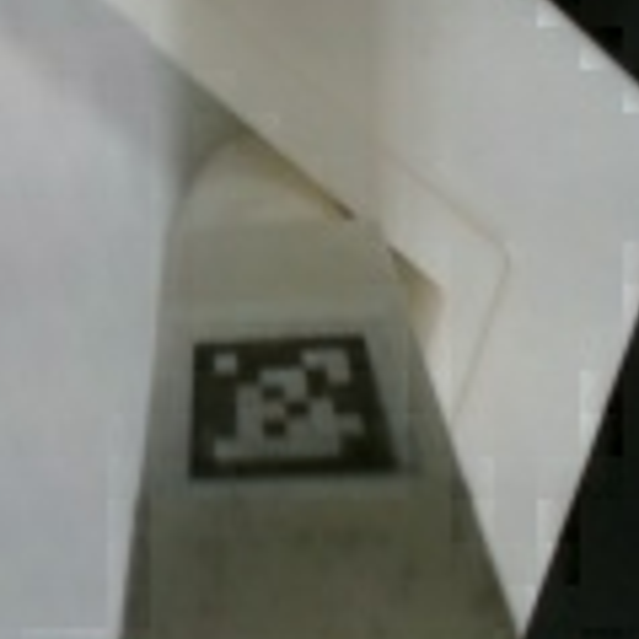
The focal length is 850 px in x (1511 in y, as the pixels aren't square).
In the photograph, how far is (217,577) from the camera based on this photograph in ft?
0.219

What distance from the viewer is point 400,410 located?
82 mm

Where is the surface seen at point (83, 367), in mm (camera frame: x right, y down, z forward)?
(-43, 5, 150)

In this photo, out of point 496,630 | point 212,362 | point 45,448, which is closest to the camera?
point 496,630

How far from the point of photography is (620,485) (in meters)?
0.171

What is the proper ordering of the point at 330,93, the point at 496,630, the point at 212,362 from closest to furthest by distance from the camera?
the point at 496,630 → the point at 212,362 → the point at 330,93

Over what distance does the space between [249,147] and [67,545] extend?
2.33 inches

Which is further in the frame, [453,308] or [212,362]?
[453,308]

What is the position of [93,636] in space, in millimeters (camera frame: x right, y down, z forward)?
(-43, 34, 161)

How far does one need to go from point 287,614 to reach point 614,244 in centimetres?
8.4

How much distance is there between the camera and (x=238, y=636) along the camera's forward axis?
0.207 ft

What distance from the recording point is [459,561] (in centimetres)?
7.0

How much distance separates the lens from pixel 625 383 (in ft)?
0.547

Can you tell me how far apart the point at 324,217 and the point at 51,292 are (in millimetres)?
53

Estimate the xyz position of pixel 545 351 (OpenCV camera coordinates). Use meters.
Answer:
(0.034, 0.003, 0.133)

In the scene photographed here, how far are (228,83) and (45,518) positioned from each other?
0.217 feet

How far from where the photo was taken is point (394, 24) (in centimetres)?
12.0

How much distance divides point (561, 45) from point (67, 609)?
0.341 feet

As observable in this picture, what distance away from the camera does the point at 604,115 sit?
12.7 centimetres

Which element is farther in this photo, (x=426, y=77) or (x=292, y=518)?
(x=426, y=77)

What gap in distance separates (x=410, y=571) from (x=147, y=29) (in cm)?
6.6

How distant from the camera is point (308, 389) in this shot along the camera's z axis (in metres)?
0.084

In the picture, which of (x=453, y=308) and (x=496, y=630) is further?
(x=453, y=308)
